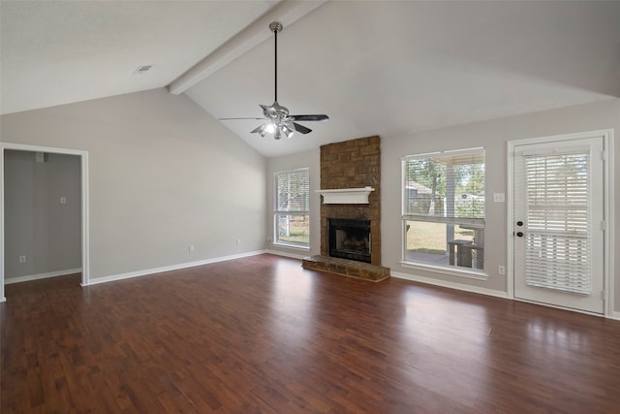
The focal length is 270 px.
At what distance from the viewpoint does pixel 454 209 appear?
4.27 meters

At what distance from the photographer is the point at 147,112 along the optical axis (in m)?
5.01

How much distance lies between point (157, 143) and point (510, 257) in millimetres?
6103

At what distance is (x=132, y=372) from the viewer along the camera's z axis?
2133 millimetres

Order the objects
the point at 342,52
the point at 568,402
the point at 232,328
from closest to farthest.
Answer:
the point at 568,402, the point at 232,328, the point at 342,52

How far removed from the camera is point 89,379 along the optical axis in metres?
2.05

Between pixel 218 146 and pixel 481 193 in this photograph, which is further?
pixel 218 146

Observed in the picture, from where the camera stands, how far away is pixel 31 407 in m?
1.76

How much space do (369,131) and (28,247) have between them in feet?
20.1

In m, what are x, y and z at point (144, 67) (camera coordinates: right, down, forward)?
(-2.19, -1.85, 3.61)

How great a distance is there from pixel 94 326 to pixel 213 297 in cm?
133

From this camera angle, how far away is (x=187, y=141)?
557 cm

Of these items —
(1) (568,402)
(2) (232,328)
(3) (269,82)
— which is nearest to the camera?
(1) (568,402)

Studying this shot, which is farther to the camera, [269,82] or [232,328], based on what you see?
[269,82]

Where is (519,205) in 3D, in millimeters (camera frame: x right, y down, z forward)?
(2812, -26, 3654)

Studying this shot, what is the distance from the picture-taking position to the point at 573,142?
3.30 meters

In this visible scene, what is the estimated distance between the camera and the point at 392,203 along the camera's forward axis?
487 centimetres

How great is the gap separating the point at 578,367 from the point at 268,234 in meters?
5.98

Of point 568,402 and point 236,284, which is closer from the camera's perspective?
point 568,402

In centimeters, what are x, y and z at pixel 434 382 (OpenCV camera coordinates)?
(92, 129, 200)

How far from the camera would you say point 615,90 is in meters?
2.98

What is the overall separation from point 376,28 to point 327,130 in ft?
7.48

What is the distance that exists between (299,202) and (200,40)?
12.9 feet
